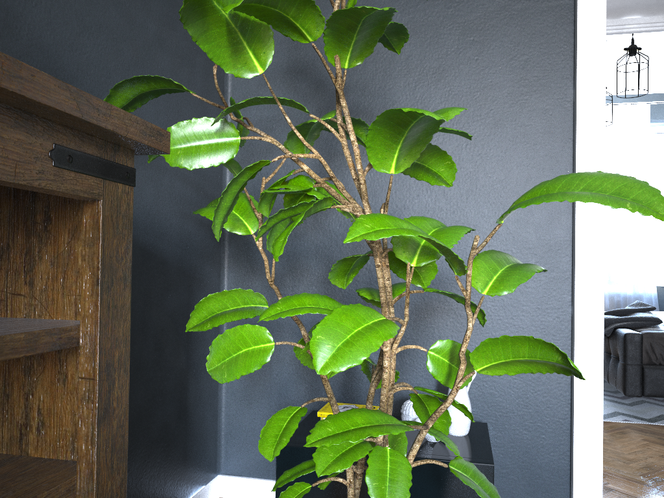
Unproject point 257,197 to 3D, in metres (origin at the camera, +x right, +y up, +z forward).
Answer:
(-0.31, 0.25, 2.36)

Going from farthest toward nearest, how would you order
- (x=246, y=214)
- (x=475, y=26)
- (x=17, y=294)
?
1. (x=475, y=26)
2. (x=246, y=214)
3. (x=17, y=294)

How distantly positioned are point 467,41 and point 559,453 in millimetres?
1573

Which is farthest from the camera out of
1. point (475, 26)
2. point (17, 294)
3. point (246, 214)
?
point (475, 26)

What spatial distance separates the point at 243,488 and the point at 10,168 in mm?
1931

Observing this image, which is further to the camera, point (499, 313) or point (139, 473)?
point (499, 313)

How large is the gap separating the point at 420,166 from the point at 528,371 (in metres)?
0.55

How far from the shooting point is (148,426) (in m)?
1.83

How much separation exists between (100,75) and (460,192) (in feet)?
4.28

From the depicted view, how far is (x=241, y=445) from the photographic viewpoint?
236 cm

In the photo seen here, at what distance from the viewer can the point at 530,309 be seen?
2.12m

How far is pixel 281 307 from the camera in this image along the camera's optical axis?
4.00ft

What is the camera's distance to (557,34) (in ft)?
6.97

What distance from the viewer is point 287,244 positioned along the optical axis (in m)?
2.33

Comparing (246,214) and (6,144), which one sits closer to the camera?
(6,144)

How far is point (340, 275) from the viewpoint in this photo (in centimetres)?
140

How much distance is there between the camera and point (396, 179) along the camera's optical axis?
7.36 feet

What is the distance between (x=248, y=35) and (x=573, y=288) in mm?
1529

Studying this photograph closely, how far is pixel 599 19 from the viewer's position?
2.06 m

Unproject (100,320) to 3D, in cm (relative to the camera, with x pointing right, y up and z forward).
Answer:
(-36, -10, 88)

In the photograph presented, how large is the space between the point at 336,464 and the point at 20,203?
28.0 inches

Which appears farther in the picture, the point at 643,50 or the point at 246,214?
the point at 643,50

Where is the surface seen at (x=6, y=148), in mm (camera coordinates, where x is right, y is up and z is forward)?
(-394, 133, 697)
